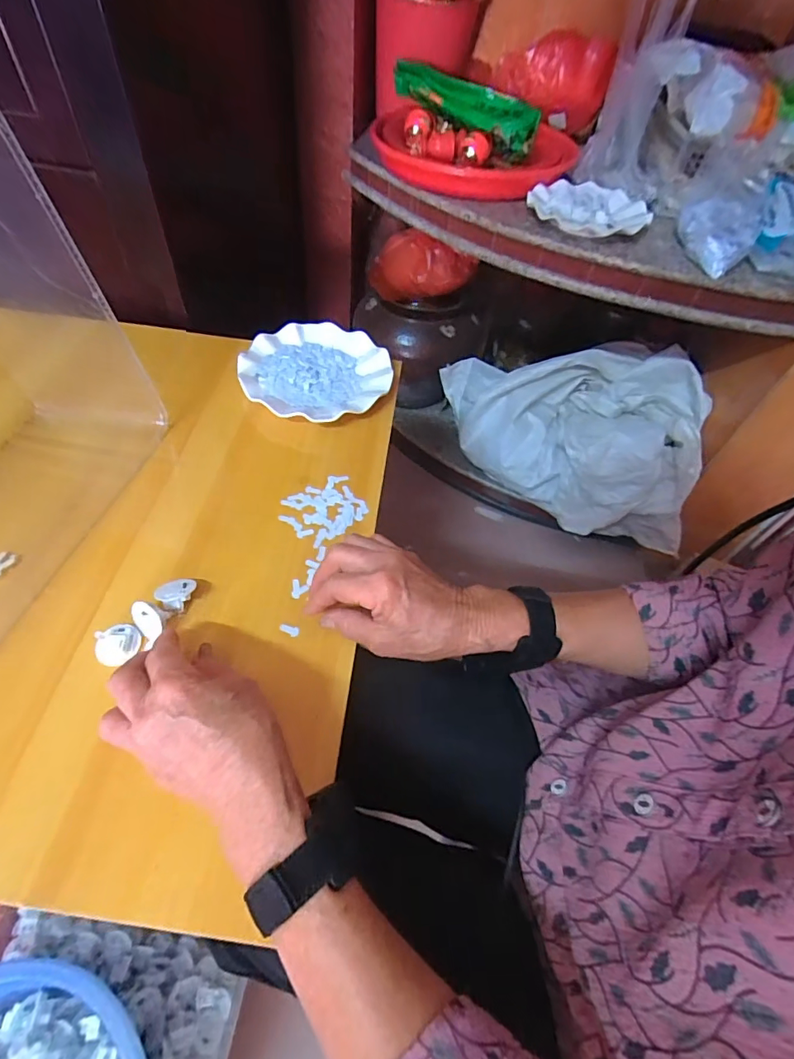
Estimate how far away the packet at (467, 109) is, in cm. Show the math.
Endpoints: (393, 75), (536, 135)
Real span ≈ 26.1 cm
Span in pixels = √((536 − 393)² + (135 − 75)²) = 155 px
Focal length ≈ 490 px
Depth = focal length × real span ÷ span in pixels = 490 × 26.1 ÷ 155 = 82.5 cm
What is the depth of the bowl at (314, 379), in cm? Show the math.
Endpoints: (237, 372), (393, 372)
Real span ≈ 19.8 cm
Span in pixels = 393 − 237 = 156 px
Depth = focal length × real span ÷ span in pixels = 490 × 19.8 ÷ 156 = 62.2 cm
